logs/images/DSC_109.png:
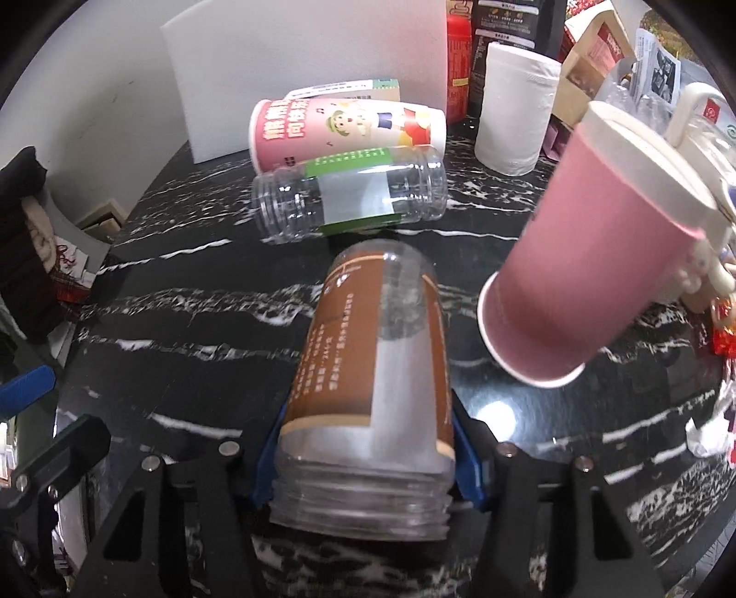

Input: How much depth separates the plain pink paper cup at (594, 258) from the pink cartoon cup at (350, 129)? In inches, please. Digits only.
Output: 4.6
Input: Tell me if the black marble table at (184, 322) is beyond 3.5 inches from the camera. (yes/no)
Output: yes
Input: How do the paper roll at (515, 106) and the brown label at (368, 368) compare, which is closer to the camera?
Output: brown label
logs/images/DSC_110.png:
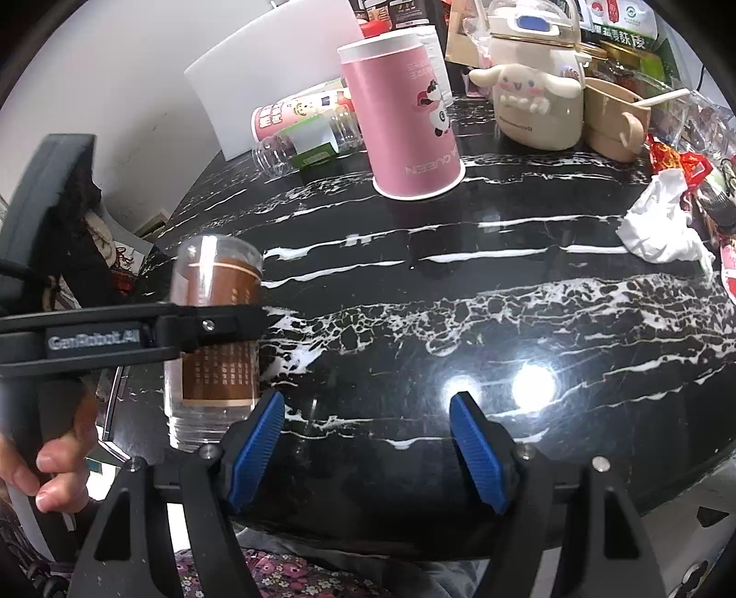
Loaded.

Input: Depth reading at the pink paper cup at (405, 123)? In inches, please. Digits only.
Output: 6.6
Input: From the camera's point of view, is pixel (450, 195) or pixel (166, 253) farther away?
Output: pixel (166, 253)
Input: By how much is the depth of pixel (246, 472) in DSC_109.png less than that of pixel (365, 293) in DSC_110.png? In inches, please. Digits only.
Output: 4.8
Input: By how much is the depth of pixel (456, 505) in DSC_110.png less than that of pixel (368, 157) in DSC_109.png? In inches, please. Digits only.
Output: 2.1
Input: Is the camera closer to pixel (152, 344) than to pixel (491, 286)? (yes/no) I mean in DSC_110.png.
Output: yes
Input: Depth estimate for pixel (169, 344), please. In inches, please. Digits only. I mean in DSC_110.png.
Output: 3.1
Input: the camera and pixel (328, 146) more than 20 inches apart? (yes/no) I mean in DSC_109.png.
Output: no
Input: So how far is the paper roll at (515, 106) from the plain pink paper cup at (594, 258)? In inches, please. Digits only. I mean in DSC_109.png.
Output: 7.9
